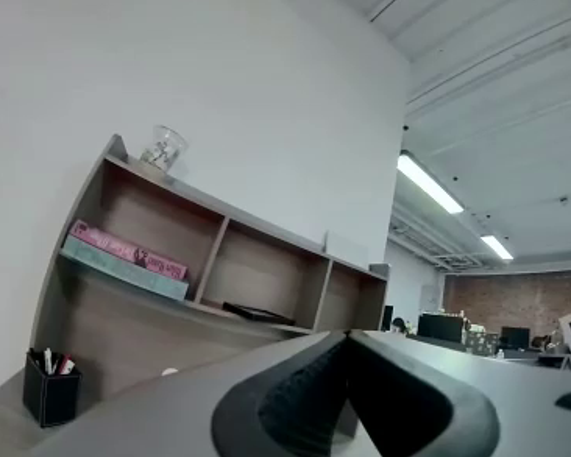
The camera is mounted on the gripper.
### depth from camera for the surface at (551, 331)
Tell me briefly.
Maybe 232.3 centimetres.

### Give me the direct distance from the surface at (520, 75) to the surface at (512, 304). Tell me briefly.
About 437.3 centimetres.

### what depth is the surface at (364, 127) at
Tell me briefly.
Roughly 97.9 centimetres from the viewpoint.

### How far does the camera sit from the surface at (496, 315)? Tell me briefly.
Close to 333.5 centimetres.

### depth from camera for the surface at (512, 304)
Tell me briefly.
It's about 313.0 centimetres away.

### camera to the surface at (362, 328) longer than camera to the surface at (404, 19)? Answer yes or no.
No.

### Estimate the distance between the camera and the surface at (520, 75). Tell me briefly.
97.6 centimetres, roughly.

